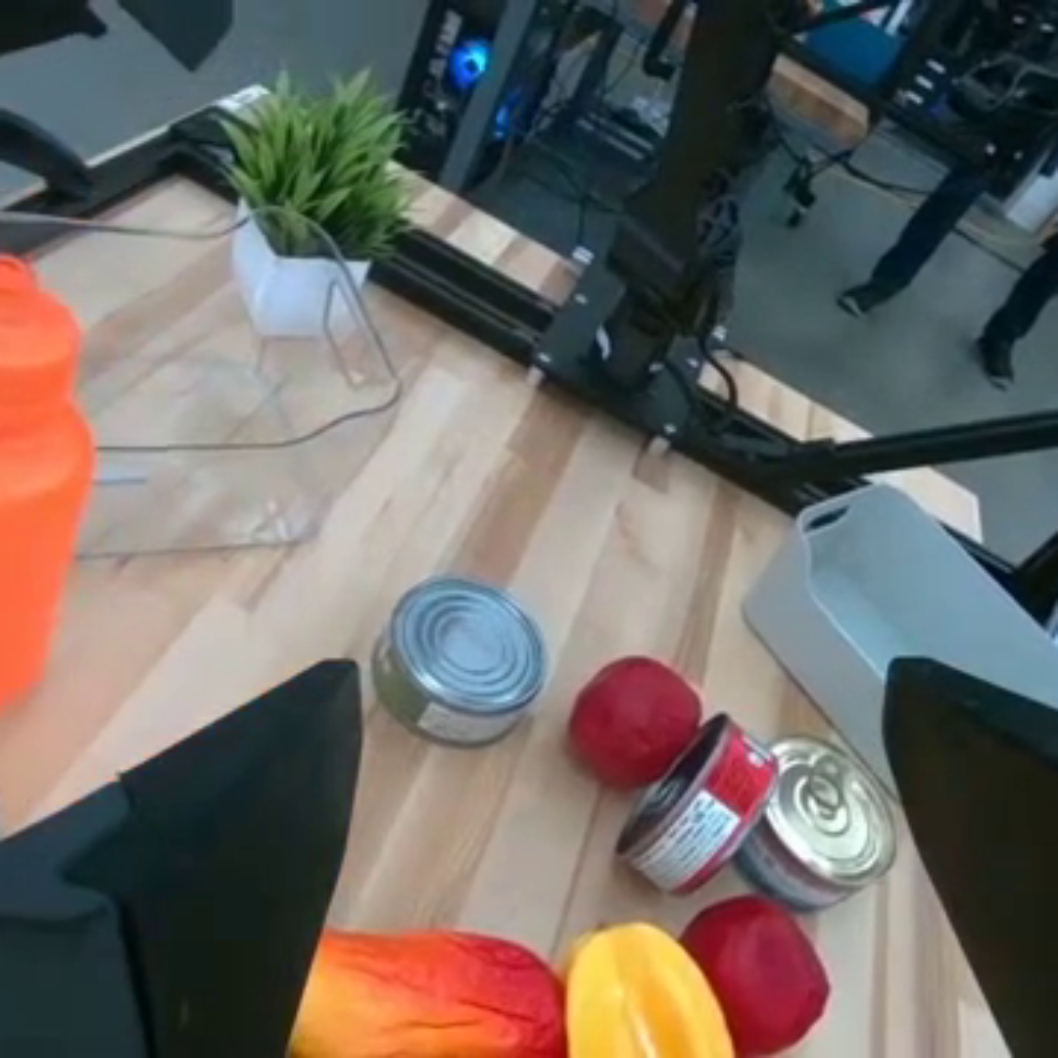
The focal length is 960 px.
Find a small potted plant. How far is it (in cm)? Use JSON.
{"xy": [318, 142], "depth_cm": 54.9}
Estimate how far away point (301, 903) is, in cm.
8.6
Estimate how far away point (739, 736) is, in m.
0.444
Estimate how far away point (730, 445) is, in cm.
72.5
